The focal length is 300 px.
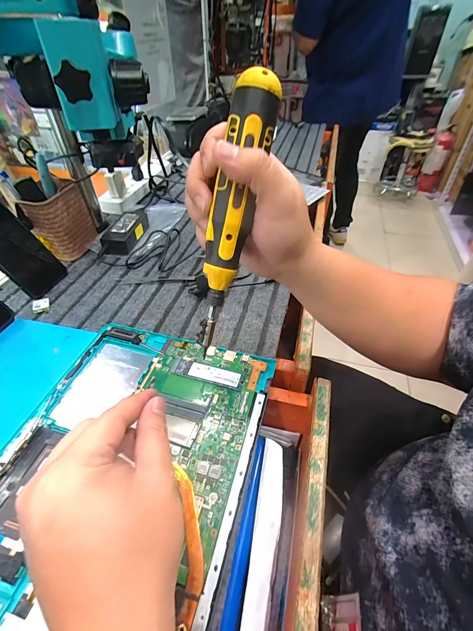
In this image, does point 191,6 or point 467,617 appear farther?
point 191,6

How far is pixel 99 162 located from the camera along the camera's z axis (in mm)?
504

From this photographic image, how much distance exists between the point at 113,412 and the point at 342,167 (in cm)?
177.0

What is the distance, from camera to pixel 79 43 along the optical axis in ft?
1.115

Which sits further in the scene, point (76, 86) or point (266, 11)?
point (266, 11)

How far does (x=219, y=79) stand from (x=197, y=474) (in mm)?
1330

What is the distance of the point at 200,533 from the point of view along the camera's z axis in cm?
23.7

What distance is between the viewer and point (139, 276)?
49.1 centimetres

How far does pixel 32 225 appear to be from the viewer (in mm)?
477

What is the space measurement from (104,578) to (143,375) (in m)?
0.214

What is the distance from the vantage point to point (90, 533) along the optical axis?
0.483 ft

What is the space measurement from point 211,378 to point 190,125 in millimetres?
857

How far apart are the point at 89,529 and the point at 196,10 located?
1.646 meters

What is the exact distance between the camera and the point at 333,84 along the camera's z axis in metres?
1.210

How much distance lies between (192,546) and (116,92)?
513 millimetres

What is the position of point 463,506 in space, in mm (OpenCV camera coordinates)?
(168, 141, 222)

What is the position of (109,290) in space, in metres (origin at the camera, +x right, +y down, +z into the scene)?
(-0.198, -0.038, 0.468)

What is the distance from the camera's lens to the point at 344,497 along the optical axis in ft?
1.448

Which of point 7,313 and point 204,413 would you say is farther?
point 7,313

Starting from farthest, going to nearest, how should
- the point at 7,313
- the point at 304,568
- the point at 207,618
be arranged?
1. the point at 7,313
2. the point at 304,568
3. the point at 207,618

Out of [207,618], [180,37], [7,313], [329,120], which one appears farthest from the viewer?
[329,120]

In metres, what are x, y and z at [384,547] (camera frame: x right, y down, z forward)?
(0.136, 0.214, 0.277)

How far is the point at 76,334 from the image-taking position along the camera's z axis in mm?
397
